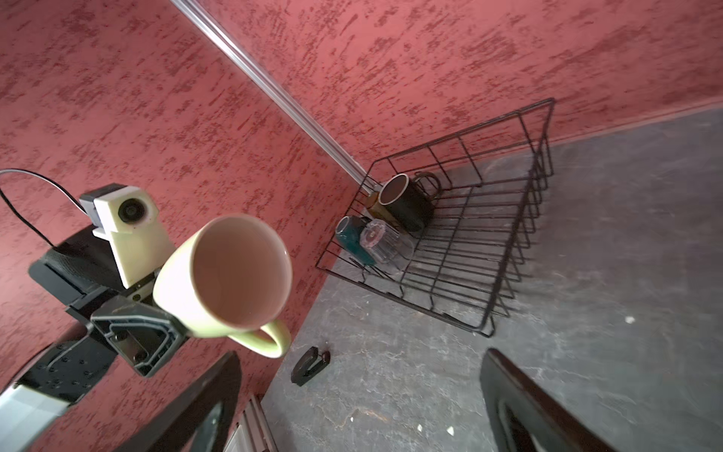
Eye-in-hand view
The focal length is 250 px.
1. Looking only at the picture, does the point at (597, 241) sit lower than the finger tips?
Nope.
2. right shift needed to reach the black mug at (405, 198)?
Yep.
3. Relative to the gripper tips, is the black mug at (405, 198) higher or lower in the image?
Higher.
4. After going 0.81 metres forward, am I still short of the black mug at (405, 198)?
Nope.
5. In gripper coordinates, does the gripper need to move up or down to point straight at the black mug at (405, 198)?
Down.
